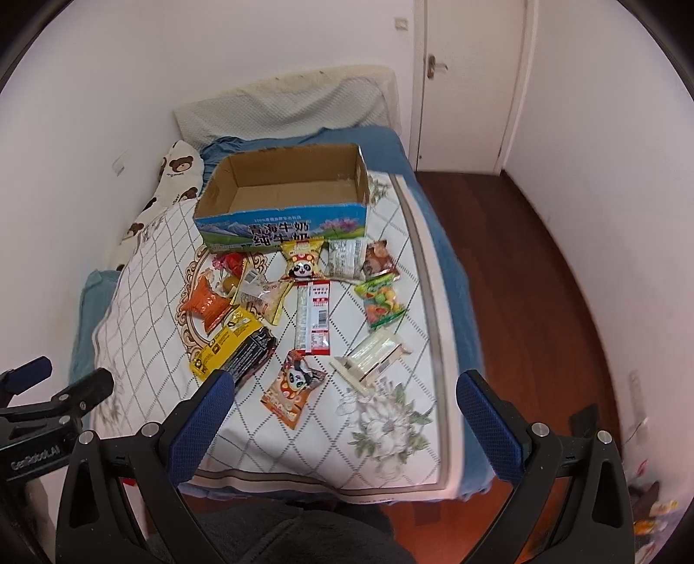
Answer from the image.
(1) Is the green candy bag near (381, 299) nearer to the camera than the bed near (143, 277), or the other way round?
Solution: the green candy bag
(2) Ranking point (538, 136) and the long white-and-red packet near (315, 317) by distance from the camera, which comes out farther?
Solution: point (538, 136)
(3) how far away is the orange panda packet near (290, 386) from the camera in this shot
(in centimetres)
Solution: 39.0 centimeters
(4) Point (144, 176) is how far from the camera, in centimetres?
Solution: 112.0 centimeters
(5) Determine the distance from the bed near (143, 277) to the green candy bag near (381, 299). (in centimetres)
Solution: 57.6 centimeters
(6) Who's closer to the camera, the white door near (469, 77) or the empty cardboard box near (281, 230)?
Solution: the empty cardboard box
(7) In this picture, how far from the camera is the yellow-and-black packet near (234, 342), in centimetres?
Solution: 40.1 centimeters
